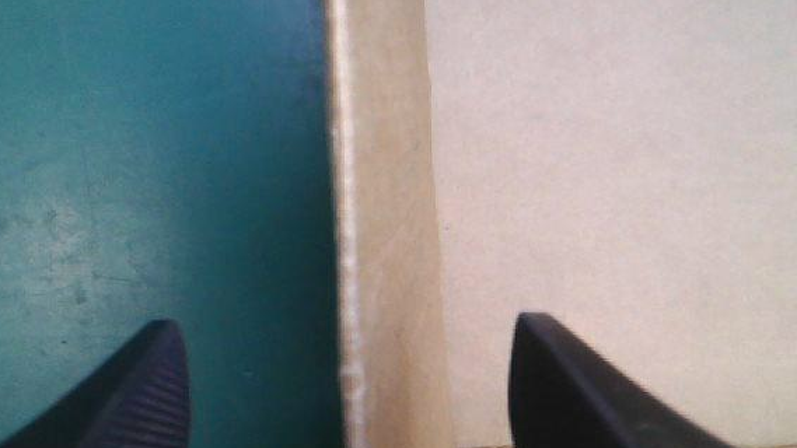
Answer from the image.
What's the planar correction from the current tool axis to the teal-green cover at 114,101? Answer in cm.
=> left: 6.9, up: 2.2
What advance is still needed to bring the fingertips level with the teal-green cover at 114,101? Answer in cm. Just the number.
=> 10.3
